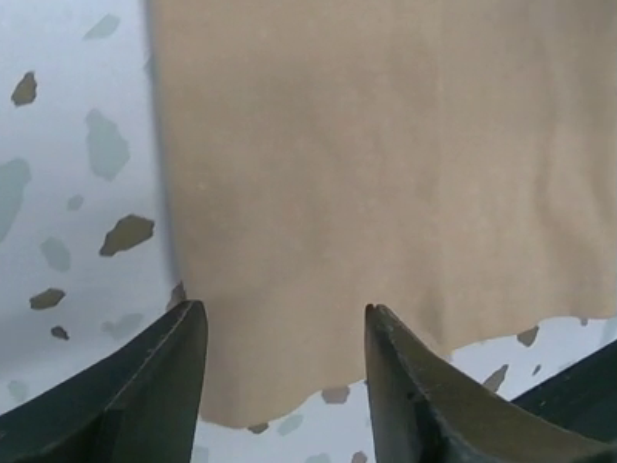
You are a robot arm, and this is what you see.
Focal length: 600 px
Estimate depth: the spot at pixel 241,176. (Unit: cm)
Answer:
Close to 21.2 centimetres.
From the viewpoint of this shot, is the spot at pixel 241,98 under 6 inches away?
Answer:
no
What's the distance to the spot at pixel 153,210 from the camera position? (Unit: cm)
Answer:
The camera is 20.0 centimetres from the spot at pixel 153,210.
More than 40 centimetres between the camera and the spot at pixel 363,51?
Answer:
no
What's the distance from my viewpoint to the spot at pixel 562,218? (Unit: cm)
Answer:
I'd estimate 29.5 centimetres.
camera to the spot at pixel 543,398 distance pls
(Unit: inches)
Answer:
12.4 inches from the camera.
